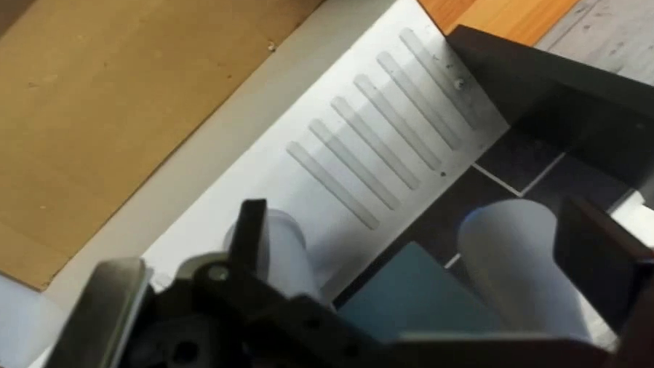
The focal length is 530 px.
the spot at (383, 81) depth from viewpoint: 306 mm.
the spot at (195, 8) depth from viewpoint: 353 mm.
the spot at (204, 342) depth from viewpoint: 115 mm.
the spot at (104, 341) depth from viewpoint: 93 mm.
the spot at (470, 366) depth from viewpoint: 90 mm.
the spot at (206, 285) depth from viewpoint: 110 mm.
